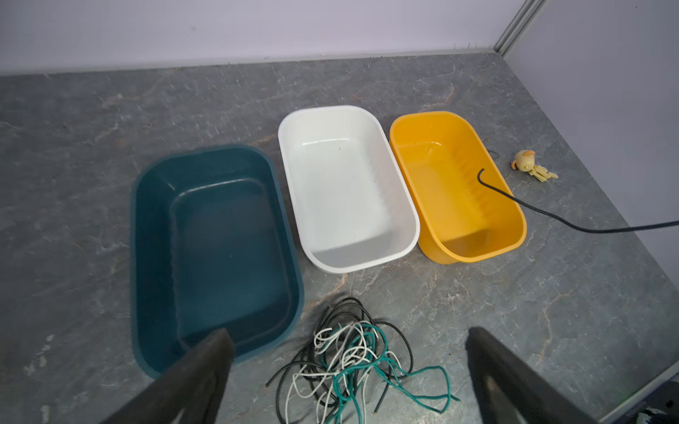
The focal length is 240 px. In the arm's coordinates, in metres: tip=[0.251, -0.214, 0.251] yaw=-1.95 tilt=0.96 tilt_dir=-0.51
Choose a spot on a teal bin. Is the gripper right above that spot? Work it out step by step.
Teal bin: pixel (215, 268)
Going straight down, the gripper lands at: (307, 344)
Gap right in the image ≈ -0.127 m
Gap up in the image ≈ 0.085 m
Image right, in the arm's axes = (cos(yaw), sin(yaw)) = (cos(-1.95), sin(-1.95)) = (-0.370, -0.929)
Image up, in the arm's axes = (-sin(yaw), cos(yaw)) = (0.929, -0.370)
Move = gap right × image right + gap up × image up = -0.127 × (-0.370, -0.929) + 0.085 × (0.929, -0.370) = (0.126, 0.087) m
Goal = tip + move = (0.251, -0.214) + (0.126, 0.087) = (0.377, -0.127) m
Length of the move = √(0.126² + 0.087²) = 0.153 m
Lined up (within 0.02 m)? 0.153 ≥ 0.02, so no
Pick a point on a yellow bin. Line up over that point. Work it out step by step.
Yellow bin: pixel (472, 221)
Going straight down, the gripper lands at: (307, 344)
Gap right in the image ≈ 0.277 m
Gap up in the image ≈ 0.175 m
Image right, in the arm's axes = (cos(yaw), sin(yaw)) = (cos(-1.95), sin(-1.95)) = (-0.370, -0.929)
Image up, in the arm's axes = (-sin(yaw), cos(yaw)) = (0.929, -0.370)
Move = gap right × image right + gap up × image up = 0.277 × (-0.370, -0.929) + 0.175 × (0.929, -0.370) = (0.060, -0.322) m
Goal = tip + move = (0.251, -0.214) + (0.060, -0.322) = (0.311, -0.536) m
Length of the move = √(0.060² + (-0.322)²) = 0.328 m
Already lined up (within 0.02 m)? 0.328 ≥ 0.02, so no
